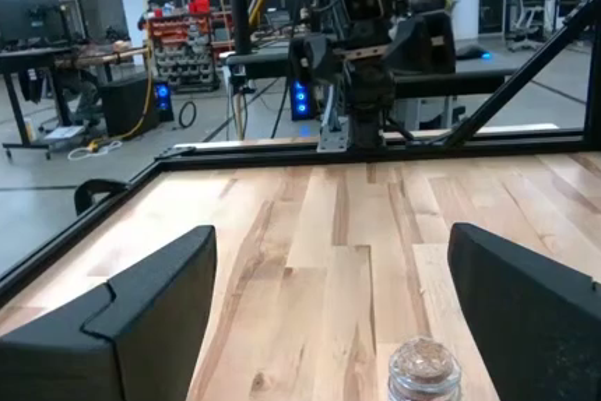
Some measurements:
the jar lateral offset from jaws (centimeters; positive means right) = 6
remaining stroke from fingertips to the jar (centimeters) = 10
